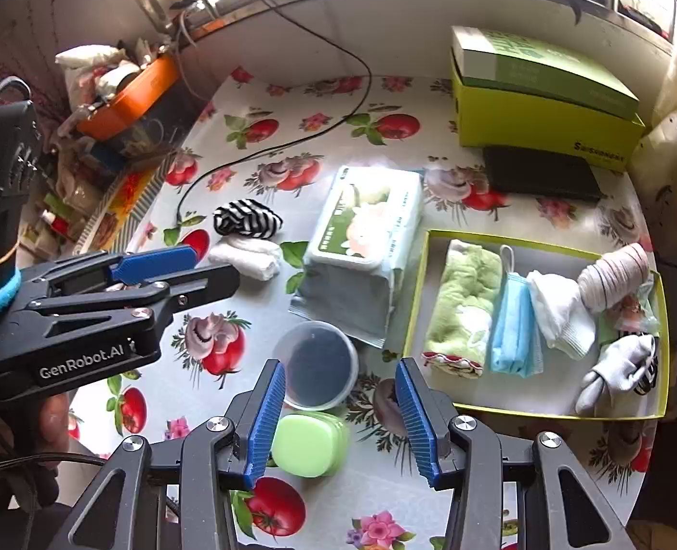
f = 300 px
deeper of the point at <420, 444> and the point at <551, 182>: The point at <551, 182>.
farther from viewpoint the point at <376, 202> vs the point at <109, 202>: The point at <109, 202>.
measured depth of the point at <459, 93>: 28.6 cm.
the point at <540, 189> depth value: 28.3 cm.
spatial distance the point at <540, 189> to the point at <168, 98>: 73.8 cm.
